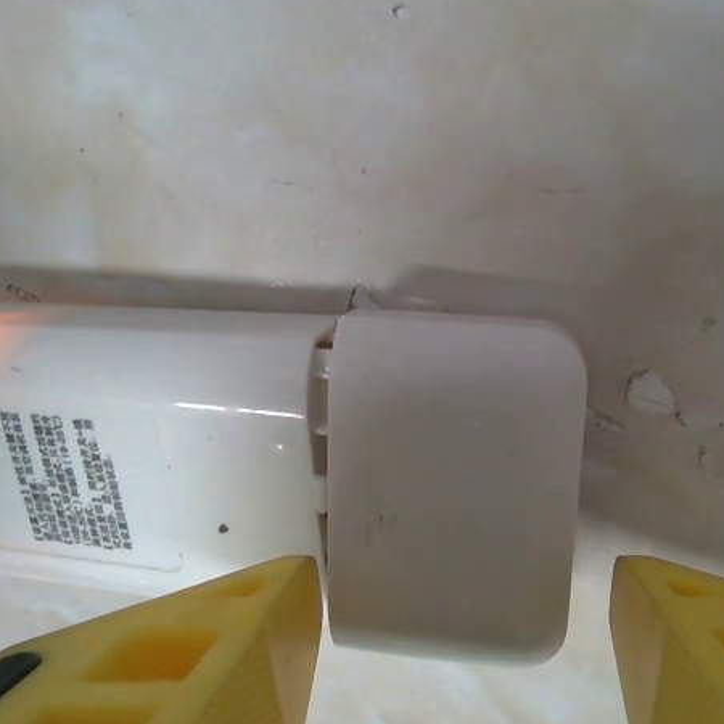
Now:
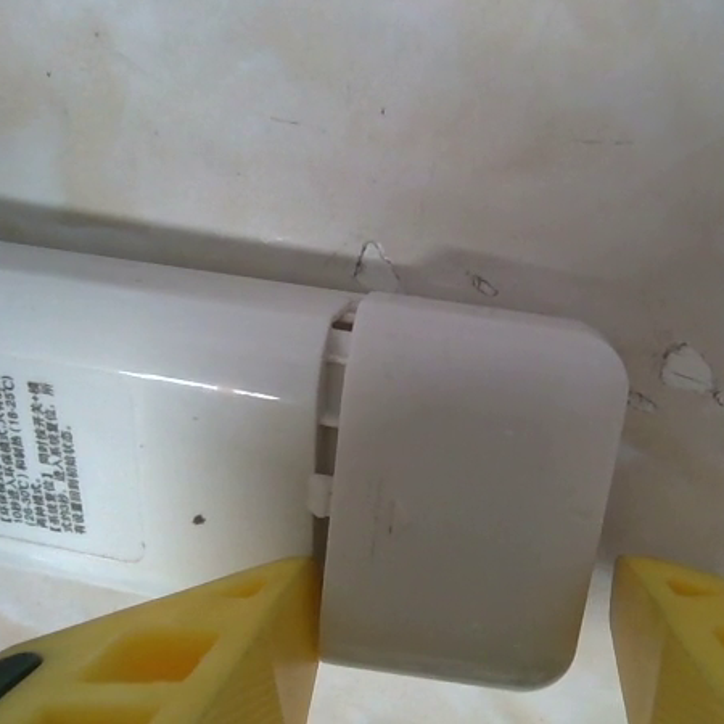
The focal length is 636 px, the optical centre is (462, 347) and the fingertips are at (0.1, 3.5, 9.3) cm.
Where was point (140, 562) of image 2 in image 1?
[180, 571]
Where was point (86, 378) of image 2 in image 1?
[118, 412]
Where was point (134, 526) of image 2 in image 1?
[171, 539]
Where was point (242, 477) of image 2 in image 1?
[254, 488]
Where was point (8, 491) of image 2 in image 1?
[68, 516]
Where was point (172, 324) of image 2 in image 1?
[186, 359]
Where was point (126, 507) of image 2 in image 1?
[163, 523]
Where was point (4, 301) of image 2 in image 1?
[48, 352]
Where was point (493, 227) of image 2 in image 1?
[465, 268]
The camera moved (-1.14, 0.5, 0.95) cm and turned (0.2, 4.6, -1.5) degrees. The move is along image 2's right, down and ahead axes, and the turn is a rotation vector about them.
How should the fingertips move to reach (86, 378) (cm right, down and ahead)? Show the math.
Same point in image 1: (118, 412)
Lens distortion: small
With the camera's turn undone = (118, 412) rotated by (-0.2, -4.6, 1.5) degrees = (47, 407)
Parallax in x = 47 - 86 = -39 px
Pixels from centre = 47 - 462 = -415 px
Depth = (focal length * move right - pixels from centre * move ahead) / parallax = (636 * (-1.14) - (-415) * 0.95) / (-39) = (-725.04 - (-394.25)) / (-39) = -330.79 / (-39) = 8.5 cm
Right of the camera = (x - centre x) * depth / focal length = (86 - 462) * 8.5 / 636 = -5.0 cm
Down from the camera = (y - centre y) * depth / focal length = (378 - 347) * 8.5 / 636 = 0.4 cm
Offset = (right, down, depth) - fingertips = (-5.0, 0.4, 8.5) - (0.1, 3.5, 9.3) = (-5.1, -3.1, -0.8) cm
Between the fingers? no
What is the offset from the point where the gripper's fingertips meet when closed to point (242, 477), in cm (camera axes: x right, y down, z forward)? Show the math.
Same point in image 1: (254, 488)
Lens distortion: small
With the camera's turn undone = (254, 488) rotated by (-0.2, -4.6, 1.5) degrees = (192, 488)
Parallax in x = 192 - 242 = -50 px
Pixels from centre = 192 - 462 = -270 px
Depth = (focal length * move right - pixels from centre * move ahead) / parallax = (636 * (-1.14) - (-270) * 0.95) / (-50) = (-725.04 - (-256.5)) / (-50) = -468.54 / (-50) = 9.4 cm
Right of the camera = (x - centre x) * depth / focal length = (242 - 462) * 9.4 / 636 = -3.3 cm
Down from the camera = (y - centre y) * depth / focal length = (477 - 347) * 9.4 / 636 = 1.9 cm
Offset = (right, down, depth) - fingertips = (-3.3, 1.9, 9.4) - (0.1, 3.5, 9.3) = (-3.4, -1.6, 0.1) cm
Between the fingers? maybe
